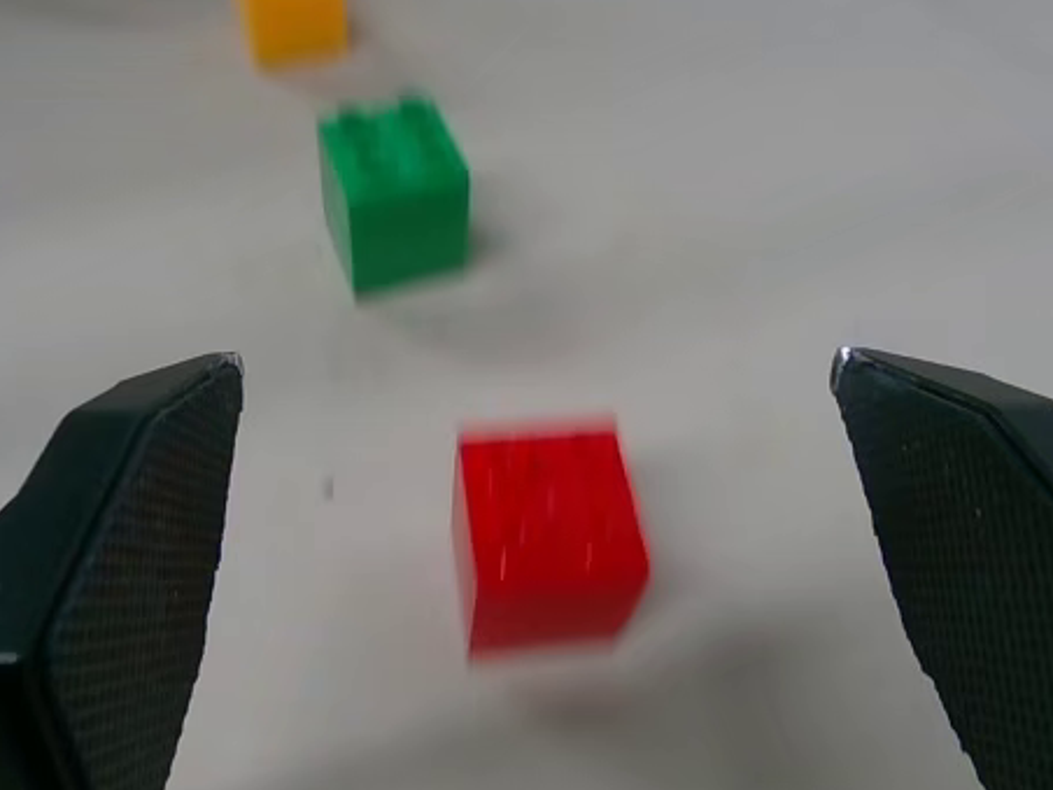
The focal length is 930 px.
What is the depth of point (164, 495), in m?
0.075
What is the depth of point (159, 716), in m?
0.073
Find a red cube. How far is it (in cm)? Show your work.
Position in the image: (546, 532)
Endpoints: (533, 426), (564, 643)
Apparent size = √((564 − 533)² + (643 − 426)²) = 219 px
Real size ≈ 4.1 cm
Depth = focal length × real size / apparent size = 930 × 4.1 / 219 = 17.4 cm
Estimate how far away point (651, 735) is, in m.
0.163
